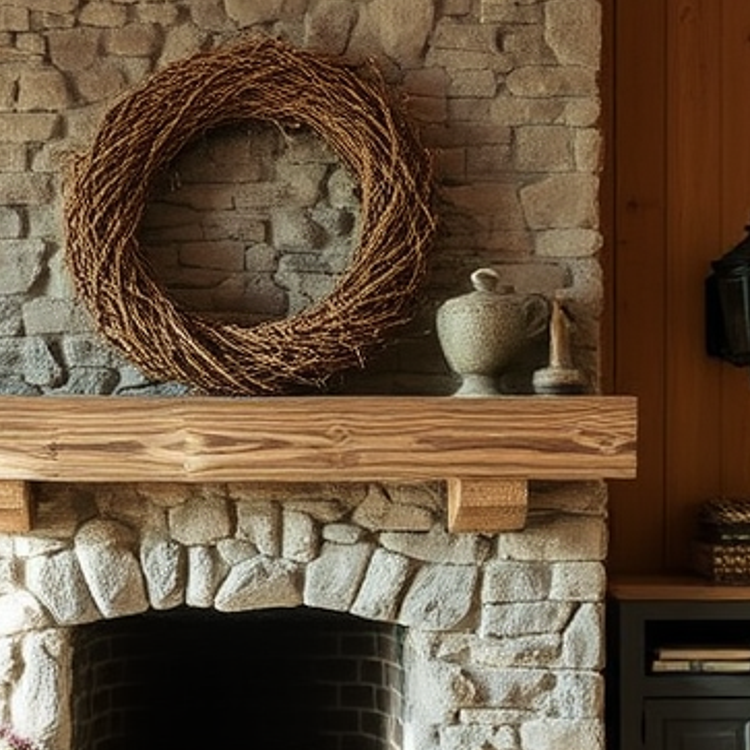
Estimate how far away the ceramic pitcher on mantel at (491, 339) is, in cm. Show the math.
Opposite edges: (524, 294), (458, 395)
True size: about 29.2 cm
Size in the image = sqrt((524 - 458)^2 + (395 - 294)^2) = 121 px
Focal length: about 2020 px
Distance = focal length * true size / size in the image = 2020 * 29.2 / 121 = 487.5 cm
